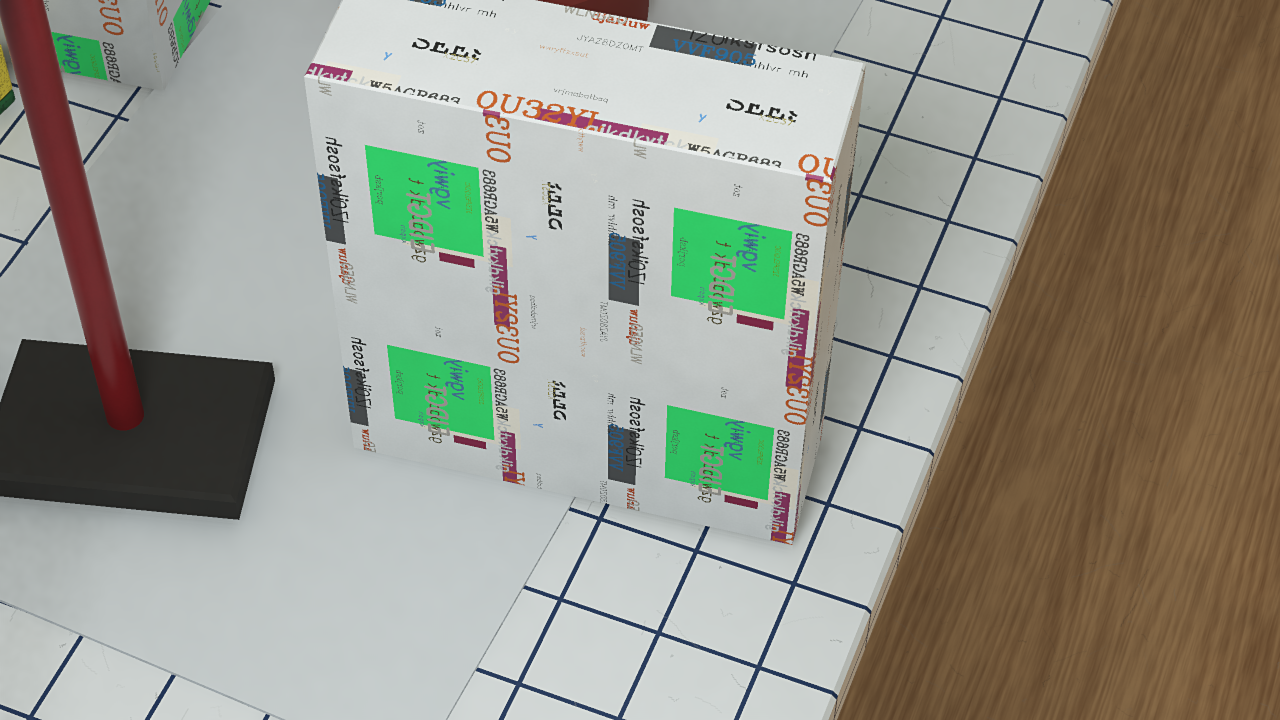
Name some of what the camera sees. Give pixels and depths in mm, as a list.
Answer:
- box (586, 250): 802 mm

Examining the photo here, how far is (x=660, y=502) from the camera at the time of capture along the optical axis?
2.962 ft

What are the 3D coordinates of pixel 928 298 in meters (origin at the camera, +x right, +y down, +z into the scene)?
(0.116, -0.025, 0.980)

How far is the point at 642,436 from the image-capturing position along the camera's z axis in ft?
2.867

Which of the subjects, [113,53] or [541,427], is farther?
[113,53]

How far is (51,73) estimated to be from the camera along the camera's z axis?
77.0cm

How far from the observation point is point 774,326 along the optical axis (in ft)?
2.648

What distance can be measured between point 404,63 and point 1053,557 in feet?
3.526

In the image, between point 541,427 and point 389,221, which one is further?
point 541,427

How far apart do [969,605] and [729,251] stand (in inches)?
38.95

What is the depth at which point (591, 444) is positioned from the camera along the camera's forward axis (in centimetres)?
88.6

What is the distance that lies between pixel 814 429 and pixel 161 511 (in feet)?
0.802

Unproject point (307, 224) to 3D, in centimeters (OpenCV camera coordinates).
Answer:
(-13.6, -5.6, 99.9)

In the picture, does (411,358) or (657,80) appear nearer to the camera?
(657,80)

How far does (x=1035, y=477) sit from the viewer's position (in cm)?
179.9

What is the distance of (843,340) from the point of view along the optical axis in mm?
966

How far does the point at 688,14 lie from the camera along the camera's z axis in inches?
42.45

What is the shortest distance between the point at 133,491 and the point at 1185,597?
102.3cm
